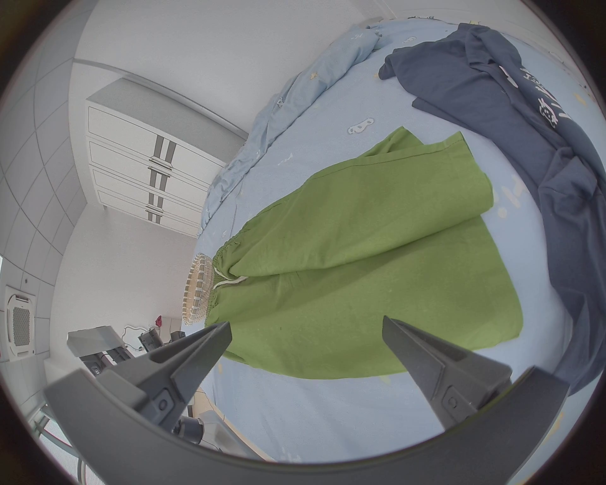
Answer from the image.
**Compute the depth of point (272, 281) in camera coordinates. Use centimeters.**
25.8

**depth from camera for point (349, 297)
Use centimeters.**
15.8

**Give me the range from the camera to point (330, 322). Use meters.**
0.158

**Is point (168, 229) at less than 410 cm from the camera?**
yes

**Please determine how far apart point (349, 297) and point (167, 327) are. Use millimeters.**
3477

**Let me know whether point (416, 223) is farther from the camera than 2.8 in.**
yes

